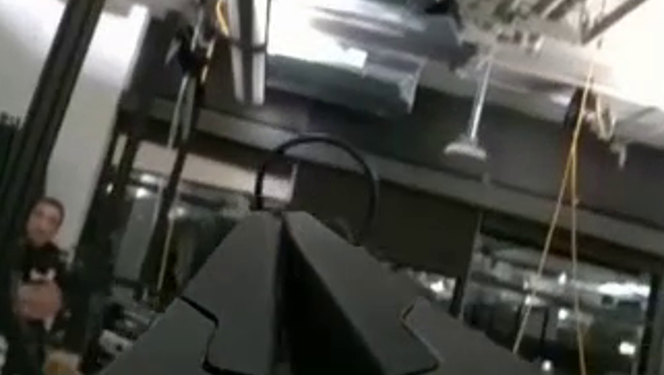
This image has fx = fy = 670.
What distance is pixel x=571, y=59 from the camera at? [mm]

4712 millimetres

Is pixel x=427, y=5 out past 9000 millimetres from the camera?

No

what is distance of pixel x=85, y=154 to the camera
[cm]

455.4 centimetres

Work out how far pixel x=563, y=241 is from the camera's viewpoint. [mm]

5285 millimetres

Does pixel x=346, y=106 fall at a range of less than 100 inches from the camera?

No

